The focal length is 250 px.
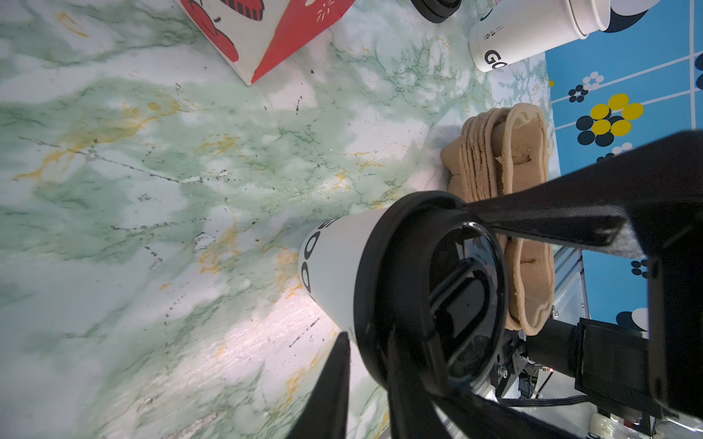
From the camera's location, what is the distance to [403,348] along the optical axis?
8.3 cm

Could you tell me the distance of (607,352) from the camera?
0.28 metres

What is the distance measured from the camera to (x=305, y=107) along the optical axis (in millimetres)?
195

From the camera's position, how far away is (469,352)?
10.1cm

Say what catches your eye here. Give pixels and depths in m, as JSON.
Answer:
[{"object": "sip lid", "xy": [383, 273], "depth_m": 0.096}]

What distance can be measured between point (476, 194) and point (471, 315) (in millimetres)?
159

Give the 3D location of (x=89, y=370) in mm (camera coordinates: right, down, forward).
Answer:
(-138, 78, 123)

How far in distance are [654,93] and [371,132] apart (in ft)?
1.85

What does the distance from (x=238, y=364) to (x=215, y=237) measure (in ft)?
0.26

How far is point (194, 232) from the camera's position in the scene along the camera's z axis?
15.0 cm

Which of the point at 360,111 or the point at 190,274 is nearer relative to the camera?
the point at 190,274

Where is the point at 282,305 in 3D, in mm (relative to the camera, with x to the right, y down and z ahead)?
(-61, 70, 178)

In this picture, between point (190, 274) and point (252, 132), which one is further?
point (252, 132)

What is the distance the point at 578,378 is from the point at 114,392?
43.3cm

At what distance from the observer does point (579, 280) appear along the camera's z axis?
1.796ft

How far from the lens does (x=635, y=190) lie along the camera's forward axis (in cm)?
7.2

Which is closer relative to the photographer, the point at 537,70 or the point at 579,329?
the point at 579,329

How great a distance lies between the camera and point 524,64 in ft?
1.43
